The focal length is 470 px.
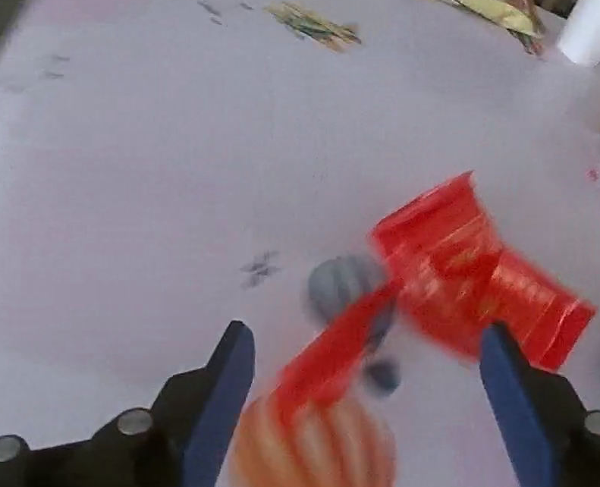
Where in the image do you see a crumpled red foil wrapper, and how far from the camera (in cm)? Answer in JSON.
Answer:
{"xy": [468, 269], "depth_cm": 19.0}

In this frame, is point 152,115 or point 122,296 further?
point 152,115

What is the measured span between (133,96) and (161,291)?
4.33 inches

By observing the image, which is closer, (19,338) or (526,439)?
(526,439)

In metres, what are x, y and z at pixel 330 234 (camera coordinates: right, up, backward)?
(0.014, 0.004, -0.209)

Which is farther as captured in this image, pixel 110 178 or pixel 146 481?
pixel 110 178

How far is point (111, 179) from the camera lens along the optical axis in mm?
195

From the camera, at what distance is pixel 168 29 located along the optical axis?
258 millimetres

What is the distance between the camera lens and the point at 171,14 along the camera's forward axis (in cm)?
26.6

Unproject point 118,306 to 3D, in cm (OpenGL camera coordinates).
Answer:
(-7.0, -2.4, -16.8)

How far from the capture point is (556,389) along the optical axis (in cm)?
8.0

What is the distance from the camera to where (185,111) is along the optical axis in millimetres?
226

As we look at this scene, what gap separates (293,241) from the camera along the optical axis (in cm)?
20.2

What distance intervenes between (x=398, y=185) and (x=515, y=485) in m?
0.157

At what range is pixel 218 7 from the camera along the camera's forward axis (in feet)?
0.920

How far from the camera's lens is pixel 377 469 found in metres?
0.158

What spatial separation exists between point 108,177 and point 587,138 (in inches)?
13.52

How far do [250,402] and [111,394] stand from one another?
0.168ft
